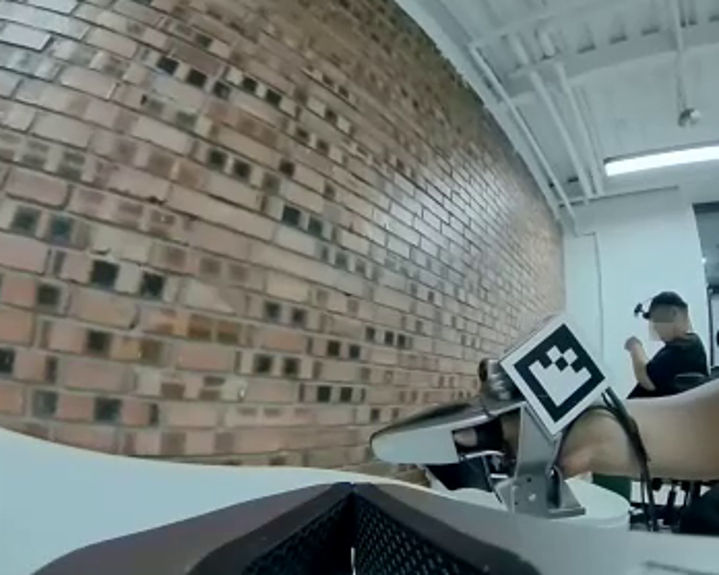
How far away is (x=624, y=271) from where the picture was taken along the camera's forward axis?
8.280ft

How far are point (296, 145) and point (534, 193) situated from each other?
7.331ft

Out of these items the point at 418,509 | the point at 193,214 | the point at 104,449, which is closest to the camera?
the point at 418,509

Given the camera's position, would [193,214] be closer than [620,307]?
Yes

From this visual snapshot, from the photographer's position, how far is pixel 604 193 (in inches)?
105.88

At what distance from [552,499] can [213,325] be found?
1.988ft

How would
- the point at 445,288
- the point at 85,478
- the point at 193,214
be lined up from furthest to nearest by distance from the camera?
the point at 445,288 → the point at 193,214 → the point at 85,478

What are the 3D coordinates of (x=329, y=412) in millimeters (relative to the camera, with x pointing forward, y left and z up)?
(766, 76, -326)

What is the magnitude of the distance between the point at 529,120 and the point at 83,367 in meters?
2.97

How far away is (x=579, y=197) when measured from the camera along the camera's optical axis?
9.246ft

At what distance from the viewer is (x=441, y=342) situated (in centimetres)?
115.3

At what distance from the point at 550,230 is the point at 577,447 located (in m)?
2.94

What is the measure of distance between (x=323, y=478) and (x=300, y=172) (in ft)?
2.50

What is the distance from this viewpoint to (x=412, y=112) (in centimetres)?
118.4

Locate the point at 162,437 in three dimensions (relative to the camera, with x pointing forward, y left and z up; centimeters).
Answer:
(48.6, 37.6, -28.2)

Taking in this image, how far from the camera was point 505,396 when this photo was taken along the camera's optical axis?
0.707 feet

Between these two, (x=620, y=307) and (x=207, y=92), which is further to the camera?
(x=620, y=307)

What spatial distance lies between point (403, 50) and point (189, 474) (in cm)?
166.7

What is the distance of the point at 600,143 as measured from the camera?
2.27 metres

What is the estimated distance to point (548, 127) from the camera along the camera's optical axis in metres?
2.25

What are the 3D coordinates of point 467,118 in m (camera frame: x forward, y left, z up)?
(1.578, -0.592, 0.920)

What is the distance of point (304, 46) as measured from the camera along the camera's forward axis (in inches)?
32.75
